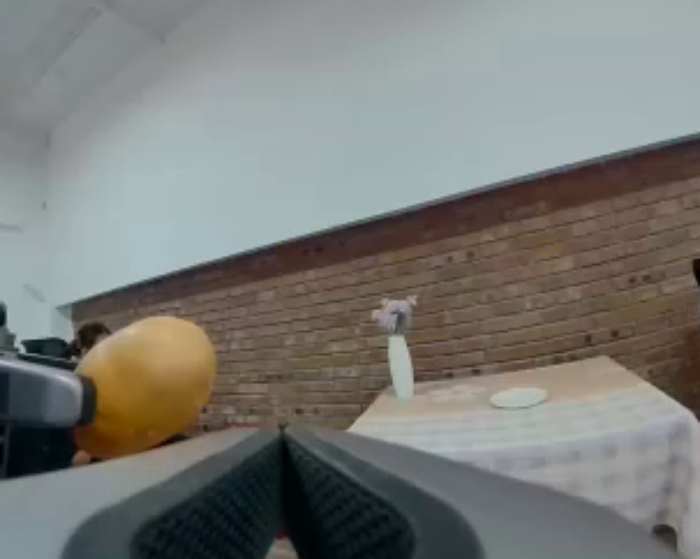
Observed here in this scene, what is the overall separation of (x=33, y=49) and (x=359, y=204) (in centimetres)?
264.1

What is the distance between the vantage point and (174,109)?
1.849 meters

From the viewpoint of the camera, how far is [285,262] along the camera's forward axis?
1730 millimetres

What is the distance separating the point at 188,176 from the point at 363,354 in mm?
1366

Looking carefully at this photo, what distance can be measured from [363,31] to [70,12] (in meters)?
1.954

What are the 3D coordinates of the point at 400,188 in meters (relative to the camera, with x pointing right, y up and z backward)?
(0.212, 0.367, -1.404)

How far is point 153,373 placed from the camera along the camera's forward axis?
0.140 meters

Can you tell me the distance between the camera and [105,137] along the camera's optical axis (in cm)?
211.7

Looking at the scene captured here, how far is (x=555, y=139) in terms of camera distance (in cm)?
120.4

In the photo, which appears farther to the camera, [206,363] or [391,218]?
[391,218]

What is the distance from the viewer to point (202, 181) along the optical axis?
175.8cm

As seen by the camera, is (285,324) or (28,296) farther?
(28,296)

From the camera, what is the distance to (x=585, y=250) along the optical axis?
1.291 metres

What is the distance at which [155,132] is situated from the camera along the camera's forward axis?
190.4 centimetres

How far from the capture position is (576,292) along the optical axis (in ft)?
4.272

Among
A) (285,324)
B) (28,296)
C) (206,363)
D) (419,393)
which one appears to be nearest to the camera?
(206,363)

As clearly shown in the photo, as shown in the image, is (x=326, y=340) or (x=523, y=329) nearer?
(x=523, y=329)

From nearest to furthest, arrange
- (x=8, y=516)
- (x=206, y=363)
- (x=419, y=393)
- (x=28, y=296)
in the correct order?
(x=8, y=516) → (x=206, y=363) → (x=419, y=393) → (x=28, y=296)

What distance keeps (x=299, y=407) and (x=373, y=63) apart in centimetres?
167.8

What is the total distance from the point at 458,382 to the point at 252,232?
112.0 centimetres

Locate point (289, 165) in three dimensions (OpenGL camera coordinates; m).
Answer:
(-0.272, 0.539, -1.571)

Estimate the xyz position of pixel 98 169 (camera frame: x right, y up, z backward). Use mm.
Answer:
(-1886, 832, -2135)

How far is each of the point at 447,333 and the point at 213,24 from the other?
2.216 meters
